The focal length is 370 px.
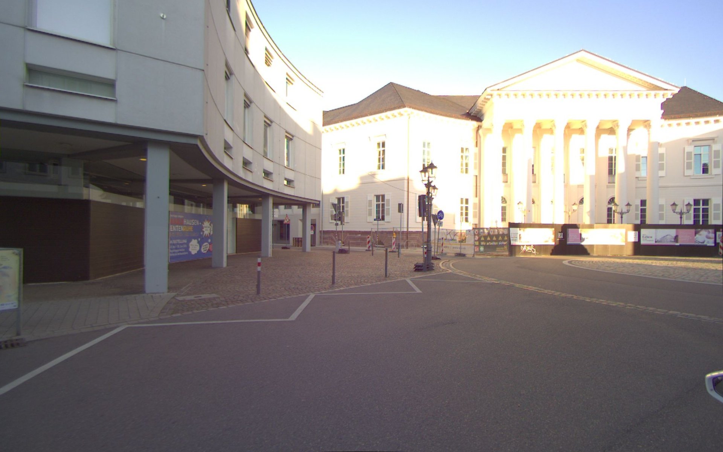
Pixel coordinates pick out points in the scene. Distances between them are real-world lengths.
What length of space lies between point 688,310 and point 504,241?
21.9 meters

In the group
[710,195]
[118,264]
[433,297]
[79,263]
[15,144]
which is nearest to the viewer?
[433,297]

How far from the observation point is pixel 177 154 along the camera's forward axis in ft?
35.6

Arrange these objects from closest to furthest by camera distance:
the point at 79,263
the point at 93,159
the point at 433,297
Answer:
1. the point at 433,297
2. the point at 79,263
3. the point at 93,159

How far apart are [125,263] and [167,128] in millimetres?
6389

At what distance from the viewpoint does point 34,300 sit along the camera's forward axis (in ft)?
24.8

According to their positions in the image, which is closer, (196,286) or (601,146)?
(196,286)

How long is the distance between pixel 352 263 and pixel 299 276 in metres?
5.31

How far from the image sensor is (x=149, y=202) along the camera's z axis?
8804mm

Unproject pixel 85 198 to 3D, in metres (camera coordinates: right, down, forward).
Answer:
(-7.74, -0.81, 10.28)

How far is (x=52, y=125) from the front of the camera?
25.6 ft

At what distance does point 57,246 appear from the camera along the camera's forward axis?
995 cm

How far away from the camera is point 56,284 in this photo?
9.46 m

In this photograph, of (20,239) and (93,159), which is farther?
(93,159)

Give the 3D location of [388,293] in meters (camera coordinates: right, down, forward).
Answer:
(0.59, 1.50, 8.92)

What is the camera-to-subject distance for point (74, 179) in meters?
10.4

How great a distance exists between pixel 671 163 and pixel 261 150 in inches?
1663

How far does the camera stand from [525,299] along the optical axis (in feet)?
26.4

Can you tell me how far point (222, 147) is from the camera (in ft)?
47.3

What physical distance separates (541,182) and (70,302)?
4083cm

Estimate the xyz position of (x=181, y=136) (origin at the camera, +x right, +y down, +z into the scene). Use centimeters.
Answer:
(-439, -214, 891)

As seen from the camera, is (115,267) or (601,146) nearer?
(115,267)

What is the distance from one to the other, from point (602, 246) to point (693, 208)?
15.9 metres
